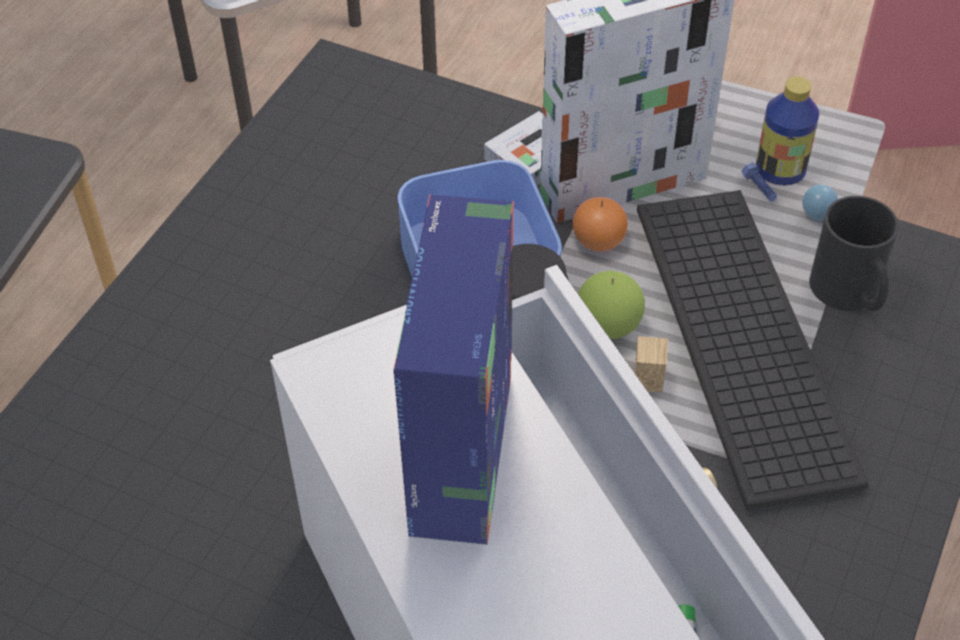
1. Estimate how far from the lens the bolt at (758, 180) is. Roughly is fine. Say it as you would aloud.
one hundred seventy-six centimetres
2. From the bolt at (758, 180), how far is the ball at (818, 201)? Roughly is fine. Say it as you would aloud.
nine centimetres
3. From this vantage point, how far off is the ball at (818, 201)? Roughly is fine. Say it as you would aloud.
one hundred seventy centimetres
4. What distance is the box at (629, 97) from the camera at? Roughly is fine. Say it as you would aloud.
one hundred sixty-two centimetres
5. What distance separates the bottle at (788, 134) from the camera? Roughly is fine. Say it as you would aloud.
one hundred seventy centimetres
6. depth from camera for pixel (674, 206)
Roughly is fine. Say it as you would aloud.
one hundred seventy-two centimetres
